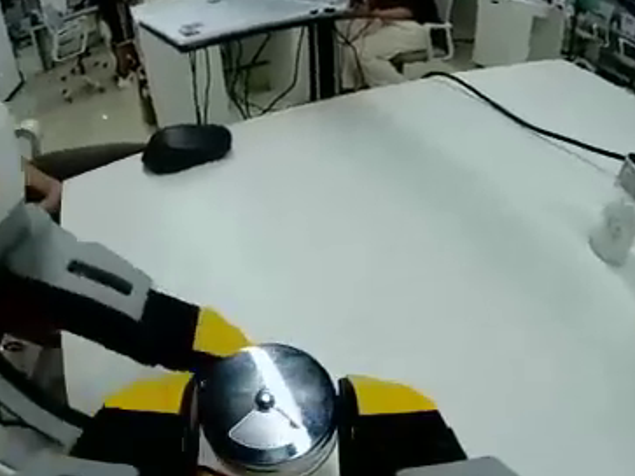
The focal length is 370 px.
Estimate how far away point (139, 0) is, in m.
2.634
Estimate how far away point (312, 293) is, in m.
0.244
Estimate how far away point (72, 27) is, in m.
3.084
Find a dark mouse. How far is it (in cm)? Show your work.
Pixel: (177, 147)
Endpoints: (141, 157), (230, 134)
Size in pixels = sqrt((230 - 141)^2 + (157 - 134)^2) = 92 px
Physical size: about 10.0 cm
Depth = focal length * physical size / size in pixels = 370 * 10.0 / 92 = 40.2 cm
